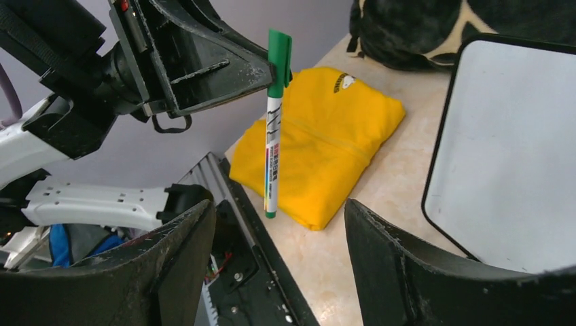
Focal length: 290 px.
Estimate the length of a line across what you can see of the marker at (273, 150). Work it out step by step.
Physical size ~ 13.6 cm
Edge pixels: (270, 217), (280, 32)
Apparent size = sqrt((280 - 270)**2 + (217 - 32)**2) = 185 px
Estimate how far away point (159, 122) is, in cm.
69.0
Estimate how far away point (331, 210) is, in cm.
44.5
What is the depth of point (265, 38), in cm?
69.1
